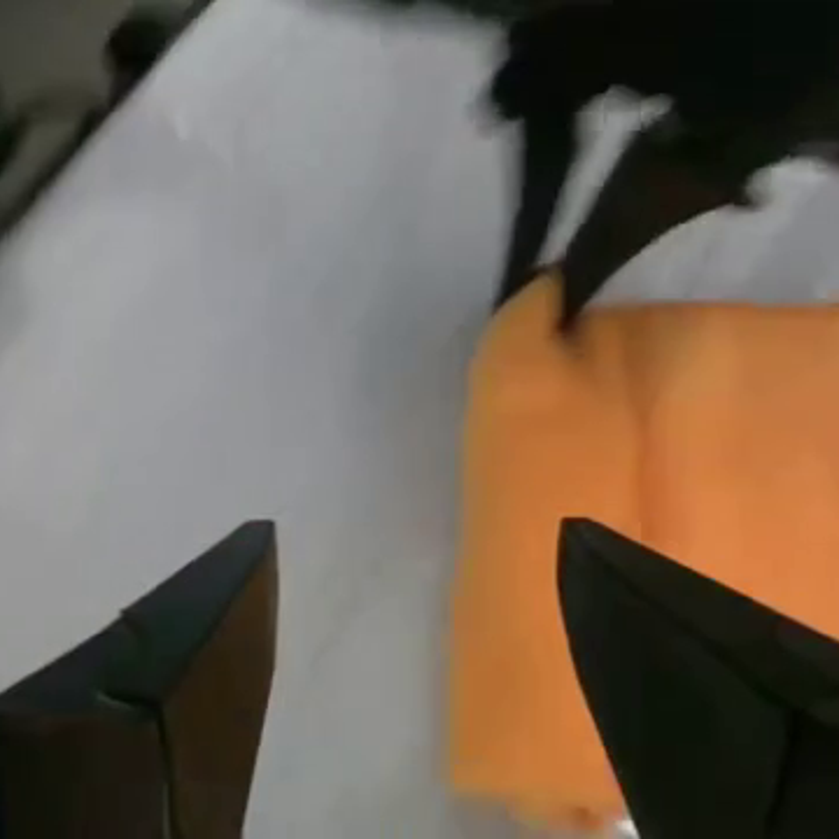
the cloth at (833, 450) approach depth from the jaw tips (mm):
112
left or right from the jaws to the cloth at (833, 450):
right
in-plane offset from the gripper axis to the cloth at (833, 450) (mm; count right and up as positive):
136, -32
